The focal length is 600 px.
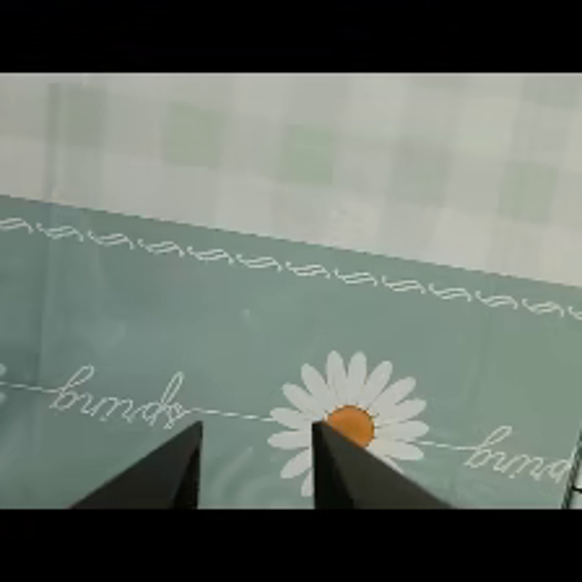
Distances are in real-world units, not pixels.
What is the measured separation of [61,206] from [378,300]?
0.774 ft

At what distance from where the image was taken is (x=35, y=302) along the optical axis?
0.43 metres

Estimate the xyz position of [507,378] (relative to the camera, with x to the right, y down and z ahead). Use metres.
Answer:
(0.194, 0.041, 0.452)

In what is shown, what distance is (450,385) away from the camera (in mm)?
451

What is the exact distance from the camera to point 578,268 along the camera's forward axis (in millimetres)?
441

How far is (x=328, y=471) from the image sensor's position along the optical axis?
0.17 m

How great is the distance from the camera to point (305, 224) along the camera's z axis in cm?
42.5

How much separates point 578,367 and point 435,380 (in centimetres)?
10.9

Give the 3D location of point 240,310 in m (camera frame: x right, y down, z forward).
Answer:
(-0.009, -0.010, 0.435)

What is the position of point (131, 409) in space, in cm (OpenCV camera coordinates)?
(-9.0, 6.4, 44.5)

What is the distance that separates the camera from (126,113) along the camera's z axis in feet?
1.33

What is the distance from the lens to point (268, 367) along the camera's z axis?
44.3 centimetres

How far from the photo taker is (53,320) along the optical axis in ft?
1.41

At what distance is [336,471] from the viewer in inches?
6.36

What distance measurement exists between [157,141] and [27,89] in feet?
0.30

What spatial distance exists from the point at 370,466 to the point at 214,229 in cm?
29.2

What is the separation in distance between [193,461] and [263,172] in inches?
11.29

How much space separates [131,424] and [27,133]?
0.22 metres
